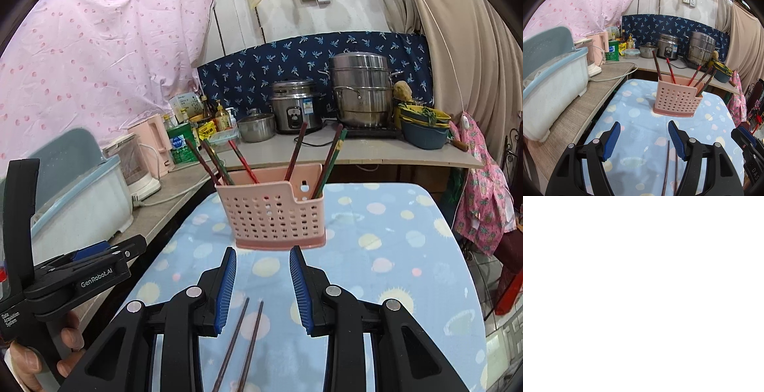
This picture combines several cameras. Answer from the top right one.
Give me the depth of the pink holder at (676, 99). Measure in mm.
It's roughly 315 mm from the lens.
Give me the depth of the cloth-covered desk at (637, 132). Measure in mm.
It's roughly 301 mm from the lens.
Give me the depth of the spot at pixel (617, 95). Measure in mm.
It's roughly 446 mm from the lens.
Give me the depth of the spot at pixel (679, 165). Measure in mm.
It's roughly 211 mm from the lens.
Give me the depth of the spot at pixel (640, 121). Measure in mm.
It's roughly 337 mm from the lens.
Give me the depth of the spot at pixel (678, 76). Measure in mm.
It's roughly 615 mm from the lens.
